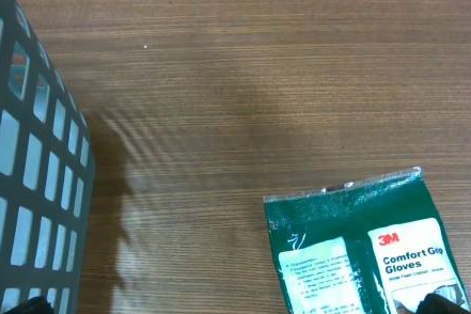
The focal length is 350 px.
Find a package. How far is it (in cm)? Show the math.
Position in the image: (362, 252)
Edge pixels: (285, 301), (455, 268)
Size in pixels = sqrt((455 - 285)^2 + (301 - 268)^2) = 173 px
Real size: about 12.9 cm
Distance = focal length * real size / size in pixels = 350 * 12.9 / 173 = 26.1 cm
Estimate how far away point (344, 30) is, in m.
0.332
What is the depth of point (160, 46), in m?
0.329
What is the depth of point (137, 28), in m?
0.335
